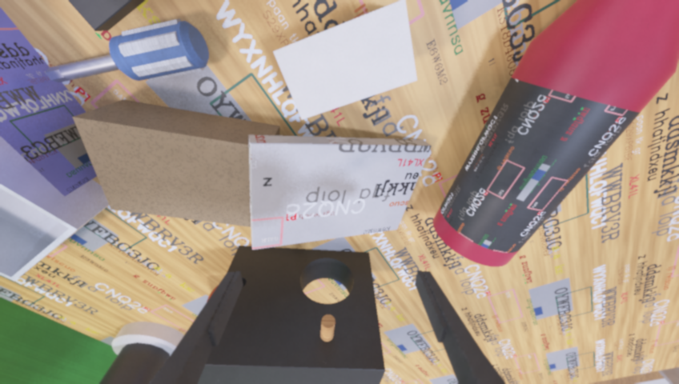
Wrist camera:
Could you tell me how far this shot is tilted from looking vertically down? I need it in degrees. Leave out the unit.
34
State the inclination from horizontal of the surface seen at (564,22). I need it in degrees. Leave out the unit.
90
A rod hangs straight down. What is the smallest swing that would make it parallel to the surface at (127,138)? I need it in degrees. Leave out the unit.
90
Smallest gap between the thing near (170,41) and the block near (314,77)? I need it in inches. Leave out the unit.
2.0
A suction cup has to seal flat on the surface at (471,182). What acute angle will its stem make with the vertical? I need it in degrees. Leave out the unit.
77
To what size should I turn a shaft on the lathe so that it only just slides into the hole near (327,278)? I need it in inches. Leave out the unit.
2.0
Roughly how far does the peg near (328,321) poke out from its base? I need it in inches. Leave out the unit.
0.8
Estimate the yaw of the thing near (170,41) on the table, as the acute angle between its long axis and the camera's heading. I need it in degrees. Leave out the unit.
81
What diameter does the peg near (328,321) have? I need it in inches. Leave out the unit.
0.4
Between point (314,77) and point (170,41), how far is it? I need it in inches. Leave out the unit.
3.3
